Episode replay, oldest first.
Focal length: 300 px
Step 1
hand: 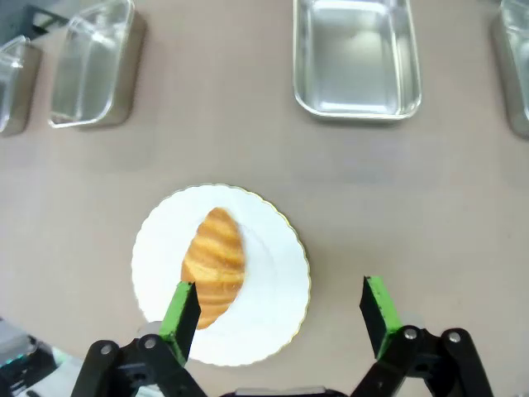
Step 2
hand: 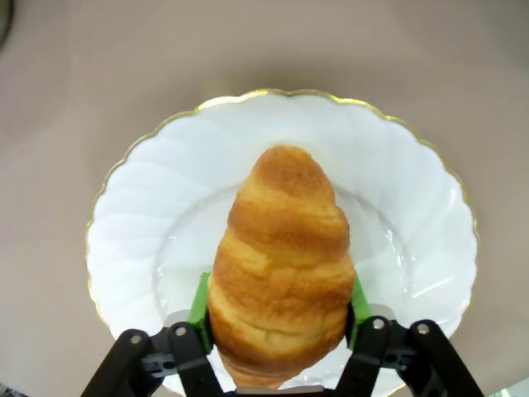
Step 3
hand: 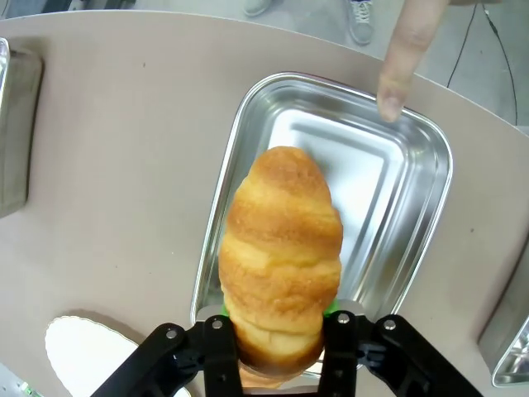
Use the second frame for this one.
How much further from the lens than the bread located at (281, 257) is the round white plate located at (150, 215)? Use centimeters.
3.3cm

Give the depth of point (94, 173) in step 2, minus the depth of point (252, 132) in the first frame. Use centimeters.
-19.2cm

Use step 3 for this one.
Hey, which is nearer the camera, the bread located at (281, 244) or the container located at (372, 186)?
the bread

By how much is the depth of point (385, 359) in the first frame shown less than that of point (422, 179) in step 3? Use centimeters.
8.7cm

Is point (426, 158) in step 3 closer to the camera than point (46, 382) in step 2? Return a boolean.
true

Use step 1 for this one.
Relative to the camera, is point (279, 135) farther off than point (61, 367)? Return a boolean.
false

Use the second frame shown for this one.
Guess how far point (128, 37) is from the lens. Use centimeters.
11.6cm

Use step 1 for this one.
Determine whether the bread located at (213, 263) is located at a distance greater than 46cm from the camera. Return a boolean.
false

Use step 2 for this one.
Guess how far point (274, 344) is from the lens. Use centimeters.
10.1cm

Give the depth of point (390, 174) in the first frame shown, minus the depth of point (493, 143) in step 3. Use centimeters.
12.1cm

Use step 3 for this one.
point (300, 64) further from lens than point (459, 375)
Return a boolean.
true

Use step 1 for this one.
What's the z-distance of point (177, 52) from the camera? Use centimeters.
34.8cm

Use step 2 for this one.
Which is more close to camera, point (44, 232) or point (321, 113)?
point (321, 113)

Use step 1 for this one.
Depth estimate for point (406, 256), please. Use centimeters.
30.5cm

